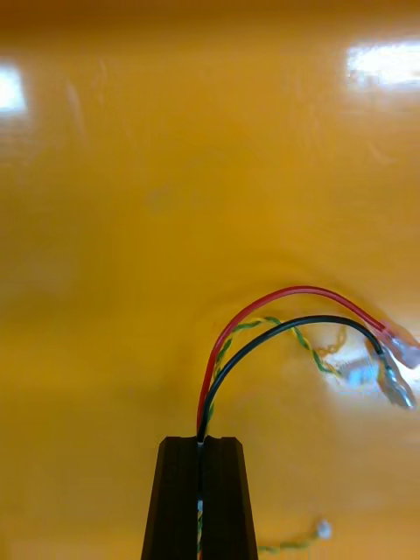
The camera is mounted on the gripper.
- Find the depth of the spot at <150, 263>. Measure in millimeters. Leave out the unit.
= 106
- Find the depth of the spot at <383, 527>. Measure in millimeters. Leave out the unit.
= 150
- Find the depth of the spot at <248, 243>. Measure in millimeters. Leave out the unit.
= 103
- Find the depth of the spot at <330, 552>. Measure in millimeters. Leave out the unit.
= 157
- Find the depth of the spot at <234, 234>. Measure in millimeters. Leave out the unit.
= 102
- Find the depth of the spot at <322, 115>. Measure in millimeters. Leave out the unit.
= 90
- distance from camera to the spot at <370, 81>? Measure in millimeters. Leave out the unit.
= 87
